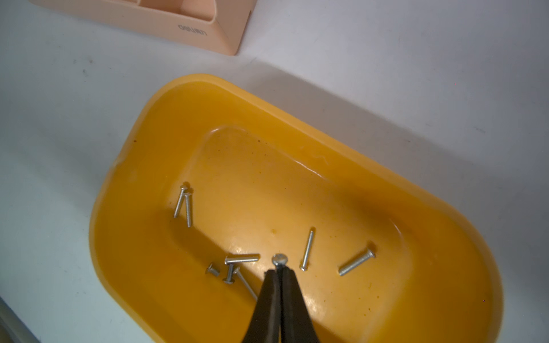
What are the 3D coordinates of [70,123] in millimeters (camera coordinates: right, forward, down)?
(-257, 242, -56)

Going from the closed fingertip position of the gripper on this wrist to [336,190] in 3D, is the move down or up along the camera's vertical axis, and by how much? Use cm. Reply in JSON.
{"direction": "up", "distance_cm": 3.4}

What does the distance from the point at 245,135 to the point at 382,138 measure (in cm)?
12.7

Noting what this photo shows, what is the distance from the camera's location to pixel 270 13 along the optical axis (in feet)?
0.658

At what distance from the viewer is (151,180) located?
184 millimetres

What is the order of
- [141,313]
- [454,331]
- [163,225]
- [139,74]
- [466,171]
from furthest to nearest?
[139,74] > [163,225] > [466,171] > [141,313] > [454,331]

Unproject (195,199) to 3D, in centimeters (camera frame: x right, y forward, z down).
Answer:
(-8.2, 19.8, 2.7)

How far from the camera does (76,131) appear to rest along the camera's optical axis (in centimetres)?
23.9

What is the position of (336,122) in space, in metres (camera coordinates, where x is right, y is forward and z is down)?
(0.058, 0.180, -0.042)

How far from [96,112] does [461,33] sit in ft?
1.270

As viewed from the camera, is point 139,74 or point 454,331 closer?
point 454,331

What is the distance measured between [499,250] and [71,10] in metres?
0.500

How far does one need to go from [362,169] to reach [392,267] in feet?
0.318

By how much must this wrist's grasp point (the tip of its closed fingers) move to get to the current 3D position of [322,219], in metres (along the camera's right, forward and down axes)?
(0.042, 0.078, -0.009)

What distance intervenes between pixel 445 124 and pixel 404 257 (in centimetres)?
11.0

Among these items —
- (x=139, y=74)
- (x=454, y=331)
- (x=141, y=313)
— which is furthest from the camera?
(x=139, y=74)

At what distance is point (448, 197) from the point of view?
0.520ft

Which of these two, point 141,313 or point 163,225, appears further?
point 163,225

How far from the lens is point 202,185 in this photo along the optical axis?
198mm

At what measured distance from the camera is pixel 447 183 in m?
0.159

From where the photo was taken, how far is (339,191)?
17.2cm

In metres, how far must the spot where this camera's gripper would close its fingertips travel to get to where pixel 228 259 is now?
0.103

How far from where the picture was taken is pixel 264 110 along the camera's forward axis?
0.415 ft

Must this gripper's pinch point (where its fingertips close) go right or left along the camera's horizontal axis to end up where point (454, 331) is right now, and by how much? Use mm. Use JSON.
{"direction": "right", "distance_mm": 102}

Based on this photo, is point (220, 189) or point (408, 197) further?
point (220, 189)

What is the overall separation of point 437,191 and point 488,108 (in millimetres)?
76

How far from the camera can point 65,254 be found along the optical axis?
0.751 ft
